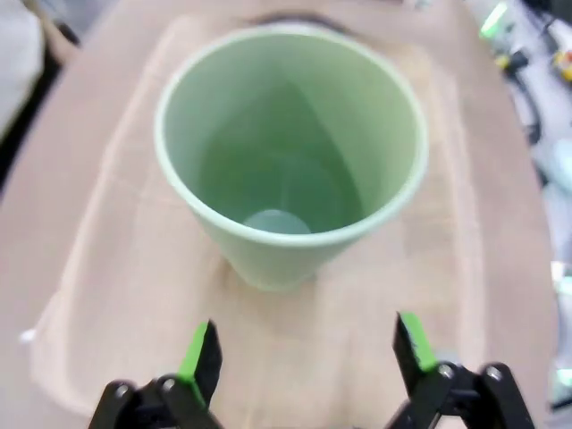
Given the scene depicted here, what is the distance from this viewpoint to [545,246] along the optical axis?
0.275 meters

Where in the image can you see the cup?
[290,174]

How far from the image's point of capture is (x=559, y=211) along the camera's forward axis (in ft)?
1.520

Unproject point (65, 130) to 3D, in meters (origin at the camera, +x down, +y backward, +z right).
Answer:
(-0.093, -0.277, -0.232)

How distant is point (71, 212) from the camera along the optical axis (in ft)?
0.808

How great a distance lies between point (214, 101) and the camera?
0.399ft

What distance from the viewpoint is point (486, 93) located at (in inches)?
13.74

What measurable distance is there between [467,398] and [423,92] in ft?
0.988

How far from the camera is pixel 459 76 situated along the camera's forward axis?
1.161 feet

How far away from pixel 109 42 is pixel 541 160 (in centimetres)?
76.6

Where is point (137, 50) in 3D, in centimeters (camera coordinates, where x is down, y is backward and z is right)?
(-20.4, -32.6, -18.0)

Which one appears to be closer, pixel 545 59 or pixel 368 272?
pixel 368 272

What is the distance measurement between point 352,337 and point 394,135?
16.2 centimetres

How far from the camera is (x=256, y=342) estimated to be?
220 millimetres

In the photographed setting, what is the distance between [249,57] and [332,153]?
64 millimetres

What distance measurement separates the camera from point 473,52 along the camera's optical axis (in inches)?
15.08

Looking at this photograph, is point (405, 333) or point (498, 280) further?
point (498, 280)

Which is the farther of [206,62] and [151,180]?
[151,180]
